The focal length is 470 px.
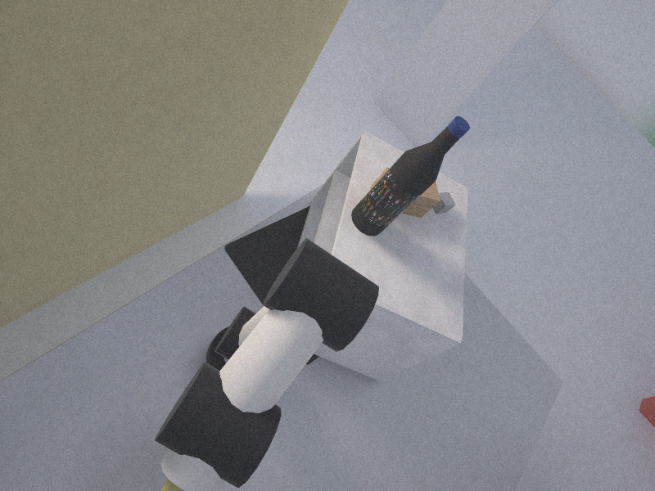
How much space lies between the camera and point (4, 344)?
1409 millimetres

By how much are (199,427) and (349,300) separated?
0.223m

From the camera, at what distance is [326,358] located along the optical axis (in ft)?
3.655

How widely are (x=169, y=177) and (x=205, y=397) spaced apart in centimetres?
102.0

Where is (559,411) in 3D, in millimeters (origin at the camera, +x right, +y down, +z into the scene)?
(1151, 822, 2309)

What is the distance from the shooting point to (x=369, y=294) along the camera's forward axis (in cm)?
58.3

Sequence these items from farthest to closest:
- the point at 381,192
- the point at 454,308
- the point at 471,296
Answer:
the point at 471,296
the point at 454,308
the point at 381,192

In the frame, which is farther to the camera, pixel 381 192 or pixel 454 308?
pixel 454 308

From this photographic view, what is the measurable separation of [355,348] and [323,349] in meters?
0.084

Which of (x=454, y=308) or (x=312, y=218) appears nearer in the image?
(x=454, y=308)

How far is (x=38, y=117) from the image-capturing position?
847 mm

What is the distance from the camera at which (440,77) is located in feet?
8.293

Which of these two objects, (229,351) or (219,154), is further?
(219,154)

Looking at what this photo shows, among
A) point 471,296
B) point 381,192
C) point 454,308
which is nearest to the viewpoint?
point 381,192

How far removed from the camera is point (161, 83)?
1.020 metres

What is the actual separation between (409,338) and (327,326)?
1.406 ft

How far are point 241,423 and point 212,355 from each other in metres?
0.453

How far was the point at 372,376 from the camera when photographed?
1140 millimetres

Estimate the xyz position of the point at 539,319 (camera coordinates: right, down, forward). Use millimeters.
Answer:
(1171, 410, 2576)

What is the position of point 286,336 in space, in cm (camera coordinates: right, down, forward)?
(-5.0, 11.0, 56.1)

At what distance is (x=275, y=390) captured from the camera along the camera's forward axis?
0.560m

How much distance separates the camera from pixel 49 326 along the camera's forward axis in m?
1.487

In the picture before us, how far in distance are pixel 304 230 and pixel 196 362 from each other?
45.7 centimetres
